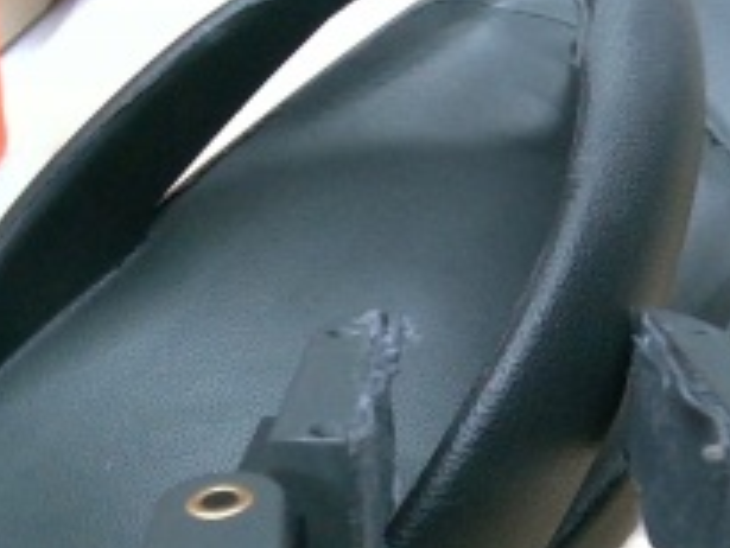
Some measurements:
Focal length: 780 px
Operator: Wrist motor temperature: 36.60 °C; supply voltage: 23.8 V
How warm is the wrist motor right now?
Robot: The wrist motor is at 36.60 °C.
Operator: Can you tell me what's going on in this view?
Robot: A dark, leather-like item with thick curved bands or straps fills most of the frame, resting over a pale surface. Two dark gripper fingers with rough, worn-looking tips reach in from the bottom and right, and a bit of something red shows at the left edge.
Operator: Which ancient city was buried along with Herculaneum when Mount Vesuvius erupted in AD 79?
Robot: Pompeii was buried in that eruption.
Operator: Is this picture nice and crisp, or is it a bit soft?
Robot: It's rather soft and blurry, with little fine detail.
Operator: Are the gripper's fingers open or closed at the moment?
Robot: The gripper is open, with a clear gap between its two fingers.
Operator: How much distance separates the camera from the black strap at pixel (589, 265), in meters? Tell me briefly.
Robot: About 0.089 meters from the camera.
